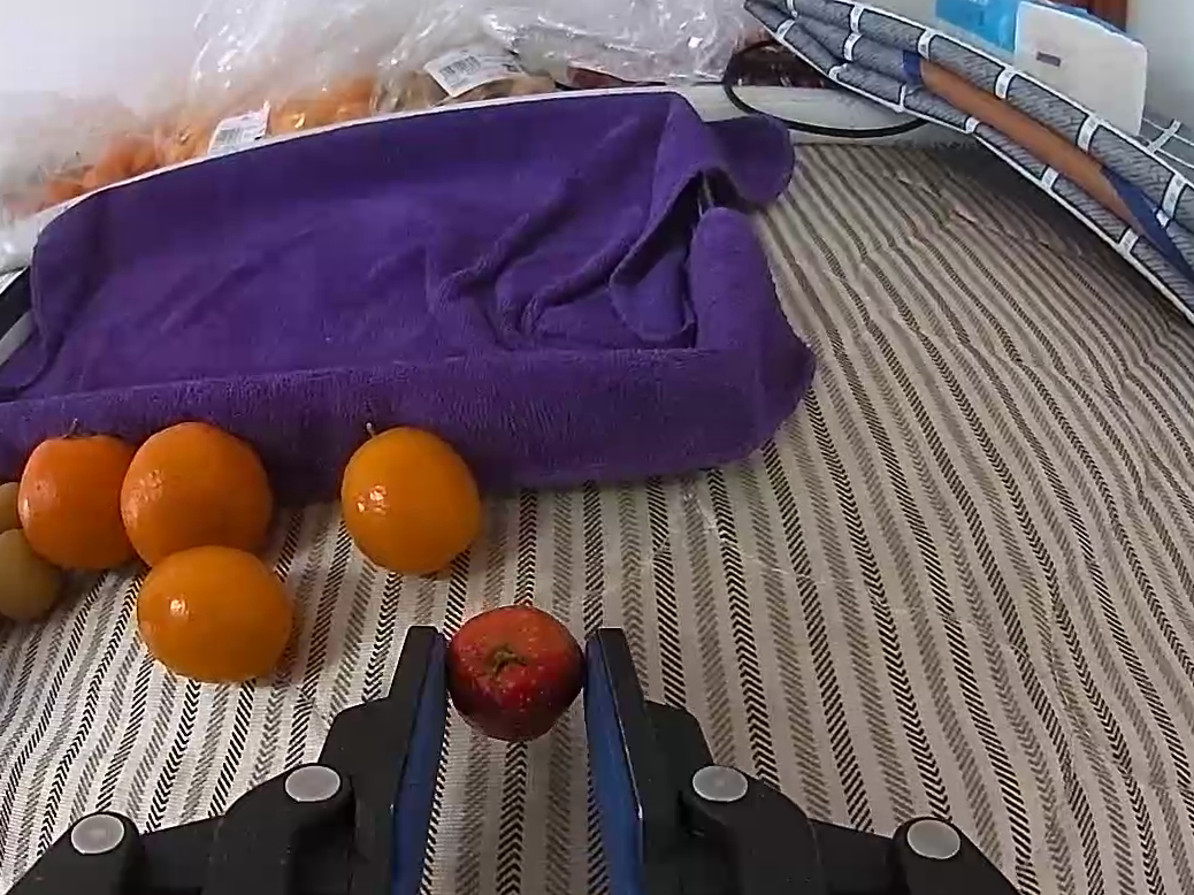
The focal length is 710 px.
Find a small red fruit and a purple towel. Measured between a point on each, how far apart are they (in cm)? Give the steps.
Small red fruit: at (517, 664), depth ≈ 11.2 cm
Purple towel: at (543, 285), depth ≈ 23.2 cm
Offset across the image ≈ 9.3 cm
Depth offset = 23.2 − 11.2 = 12.0 cm
Straight-line distance = √(offset across the image² + depth offset²) = √(9.3² + 12.0²) = 15.2 cm
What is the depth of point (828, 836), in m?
0.069
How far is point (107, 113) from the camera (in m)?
0.444
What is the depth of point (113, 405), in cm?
17.9
